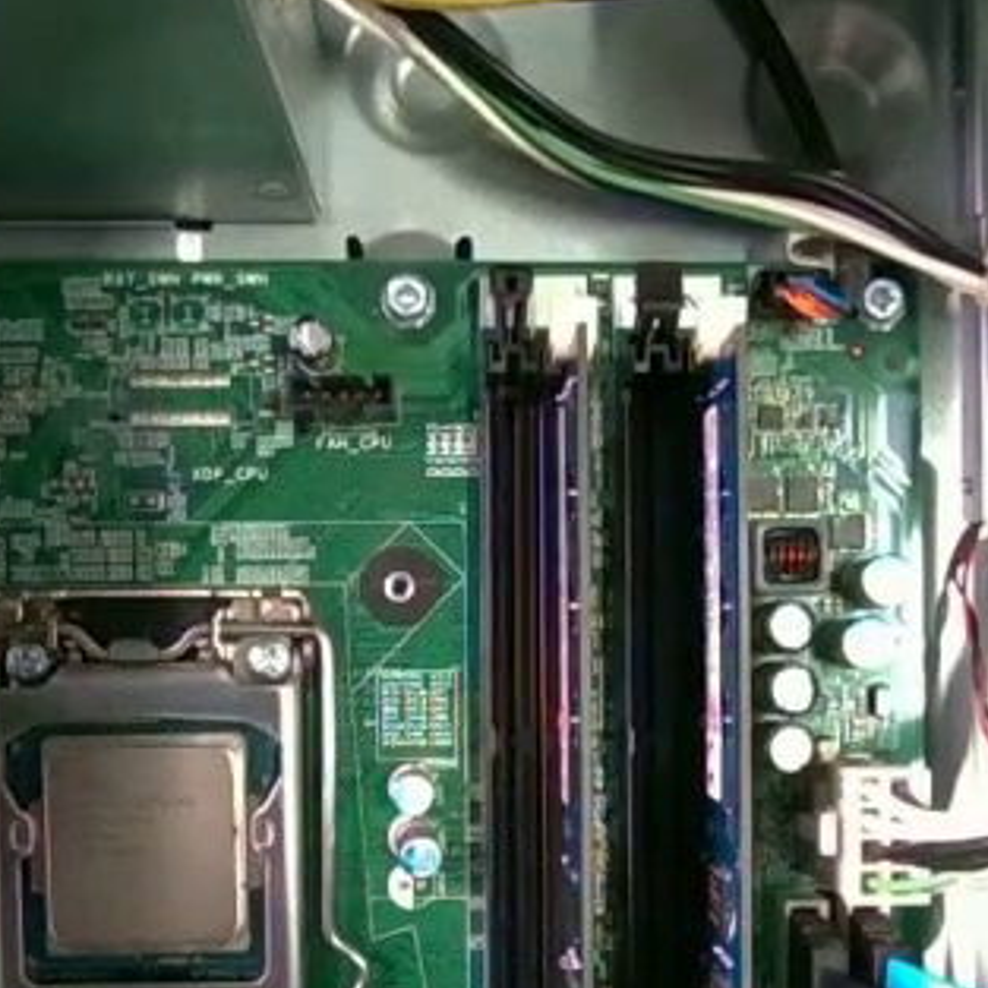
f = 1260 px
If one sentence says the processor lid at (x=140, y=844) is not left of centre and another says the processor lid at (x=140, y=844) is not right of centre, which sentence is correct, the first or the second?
The second
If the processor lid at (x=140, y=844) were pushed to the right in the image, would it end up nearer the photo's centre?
Yes
